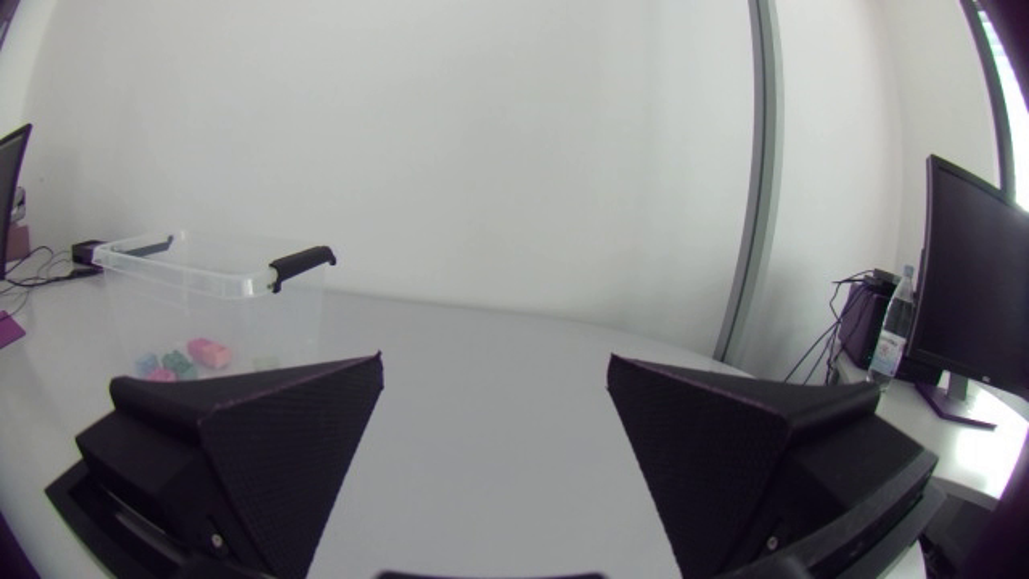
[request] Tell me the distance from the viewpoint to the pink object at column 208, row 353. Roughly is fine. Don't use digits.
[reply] Twenty-five centimetres
